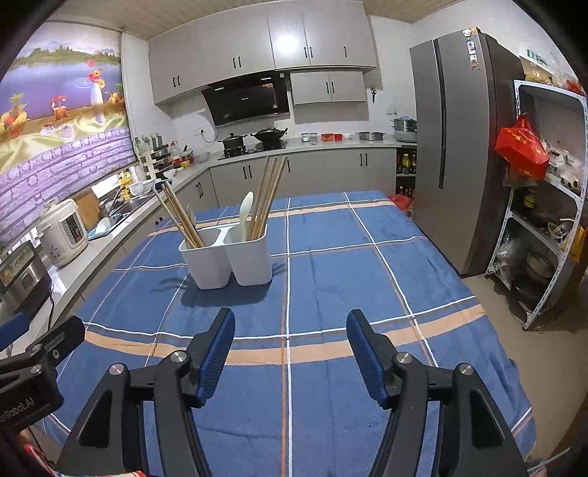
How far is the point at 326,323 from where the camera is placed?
1.004 feet

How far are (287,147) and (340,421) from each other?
7.643 ft

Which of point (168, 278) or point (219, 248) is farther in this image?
point (168, 278)

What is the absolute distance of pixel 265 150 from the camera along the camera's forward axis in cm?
208.9

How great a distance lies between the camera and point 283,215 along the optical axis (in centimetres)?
62.7

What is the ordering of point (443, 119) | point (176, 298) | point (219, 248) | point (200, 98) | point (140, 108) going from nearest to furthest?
point (219, 248)
point (176, 298)
point (443, 119)
point (140, 108)
point (200, 98)

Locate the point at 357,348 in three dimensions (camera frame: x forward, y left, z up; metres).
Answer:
(0.098, -0.032, -0.045)

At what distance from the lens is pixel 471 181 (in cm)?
104.0

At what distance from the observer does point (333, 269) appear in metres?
0.404

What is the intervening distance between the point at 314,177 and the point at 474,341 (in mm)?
2163

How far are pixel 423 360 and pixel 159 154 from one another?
7.622 feet

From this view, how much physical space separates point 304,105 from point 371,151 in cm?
95.9

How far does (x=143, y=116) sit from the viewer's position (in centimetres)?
160.0

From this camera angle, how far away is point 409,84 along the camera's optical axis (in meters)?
1.952

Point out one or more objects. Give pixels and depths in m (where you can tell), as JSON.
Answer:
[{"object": "metal shelf", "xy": [543, 220]}, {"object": "fridge", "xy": [459, 147], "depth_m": 1.060}]

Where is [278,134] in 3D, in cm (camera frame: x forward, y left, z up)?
(212.7, 12.2, 125.2)

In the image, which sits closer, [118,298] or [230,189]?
[118,298]

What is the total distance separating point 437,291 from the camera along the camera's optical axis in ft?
1.028
